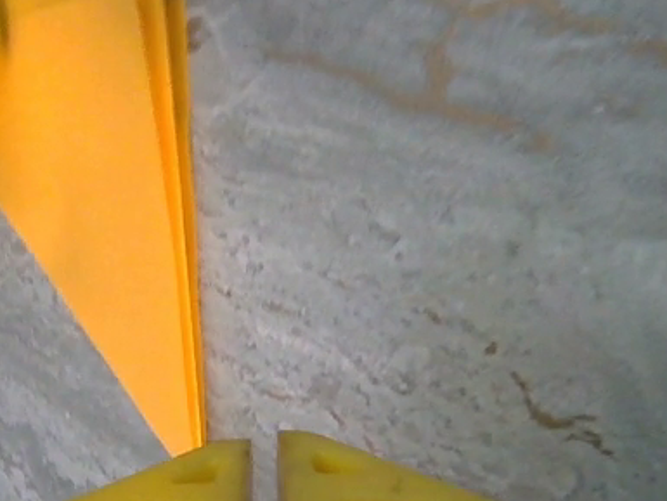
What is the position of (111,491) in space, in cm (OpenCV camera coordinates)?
(-2.5, 2.7, 7.4)

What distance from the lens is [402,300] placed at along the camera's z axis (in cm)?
10.9

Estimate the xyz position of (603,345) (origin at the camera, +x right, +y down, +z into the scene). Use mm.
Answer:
(36, 13, 97)

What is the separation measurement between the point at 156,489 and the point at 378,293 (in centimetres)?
4.9

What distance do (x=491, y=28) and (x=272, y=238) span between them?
0.049m

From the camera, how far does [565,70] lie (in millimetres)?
92

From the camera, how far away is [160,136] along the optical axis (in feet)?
0.402

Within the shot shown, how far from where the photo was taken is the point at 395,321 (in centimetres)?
11.1

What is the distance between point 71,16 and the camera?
12.7cm

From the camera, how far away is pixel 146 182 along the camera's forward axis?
12.6 cm

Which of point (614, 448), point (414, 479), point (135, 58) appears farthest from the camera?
point (135, 58)

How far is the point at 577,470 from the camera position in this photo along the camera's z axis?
10.2 cm

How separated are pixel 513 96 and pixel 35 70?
0.098 meters

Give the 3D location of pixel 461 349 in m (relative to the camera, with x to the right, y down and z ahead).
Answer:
(0.019, 0.015, 0.106)

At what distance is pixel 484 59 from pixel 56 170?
91mm

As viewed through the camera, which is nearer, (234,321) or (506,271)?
(506,271)

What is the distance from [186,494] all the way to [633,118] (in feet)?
0.233

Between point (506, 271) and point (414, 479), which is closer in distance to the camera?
point (414, 479)

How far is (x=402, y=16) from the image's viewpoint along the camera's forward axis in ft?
0.327

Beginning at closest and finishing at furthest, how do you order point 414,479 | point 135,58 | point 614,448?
point 414,479
point 614,448
point 135,58

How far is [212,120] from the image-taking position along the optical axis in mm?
119

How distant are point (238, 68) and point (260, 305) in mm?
42
